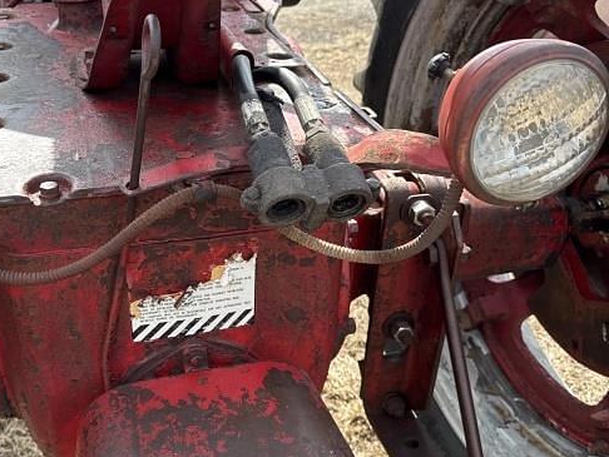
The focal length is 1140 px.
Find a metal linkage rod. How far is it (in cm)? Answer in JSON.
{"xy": [470, 430], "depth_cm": 111.2}
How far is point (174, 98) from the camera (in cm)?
117.1
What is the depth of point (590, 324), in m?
1.36
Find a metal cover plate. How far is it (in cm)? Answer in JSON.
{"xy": [87, 128], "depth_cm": 110.3}
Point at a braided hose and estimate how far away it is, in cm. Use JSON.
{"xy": [167, 213], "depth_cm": 96.9}
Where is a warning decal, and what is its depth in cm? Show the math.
Pixel: (199, 304)
Edge pixels: (133, 331), (255, 283)
Apparent span = sqrt((255 - 133)^2 + (331 - 283)^2) = 131 px
Real span ≈ 12.4 cm
Distance from the camera = focal length * real span / apparent span = 1140 * 12.4 / 131 = 107.9 cm
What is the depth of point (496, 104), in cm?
86.0
